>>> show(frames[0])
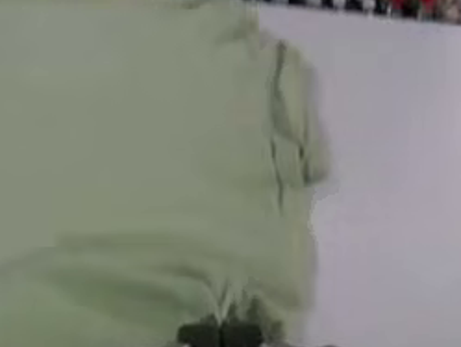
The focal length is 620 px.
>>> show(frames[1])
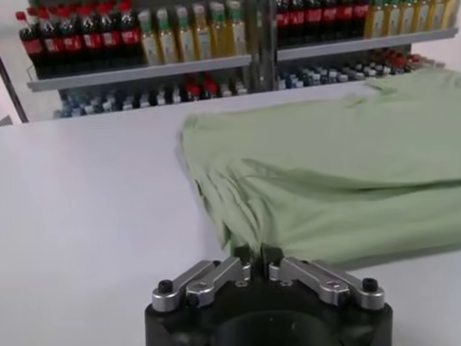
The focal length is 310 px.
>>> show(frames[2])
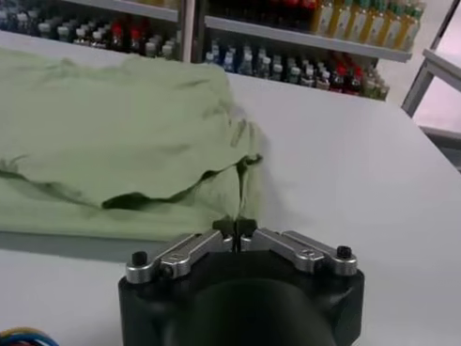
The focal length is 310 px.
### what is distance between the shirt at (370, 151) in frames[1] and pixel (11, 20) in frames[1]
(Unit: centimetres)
173.4

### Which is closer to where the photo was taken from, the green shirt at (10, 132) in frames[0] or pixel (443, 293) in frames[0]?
pixel (443, 293) in frames[0]

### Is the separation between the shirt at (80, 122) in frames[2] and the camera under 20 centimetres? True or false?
false

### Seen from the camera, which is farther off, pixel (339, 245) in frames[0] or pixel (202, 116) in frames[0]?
pixel (202, 116) in frames[0]

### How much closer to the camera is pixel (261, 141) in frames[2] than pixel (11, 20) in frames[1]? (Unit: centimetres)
105.8

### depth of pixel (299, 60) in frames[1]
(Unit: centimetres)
157.1

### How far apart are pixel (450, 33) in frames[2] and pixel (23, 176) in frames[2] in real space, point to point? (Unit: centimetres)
224.9

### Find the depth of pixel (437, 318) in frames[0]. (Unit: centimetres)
29.2

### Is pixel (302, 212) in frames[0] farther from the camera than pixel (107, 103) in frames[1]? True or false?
false

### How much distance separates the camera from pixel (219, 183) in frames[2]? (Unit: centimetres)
27.3

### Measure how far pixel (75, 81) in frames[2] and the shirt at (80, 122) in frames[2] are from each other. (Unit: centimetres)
10.6

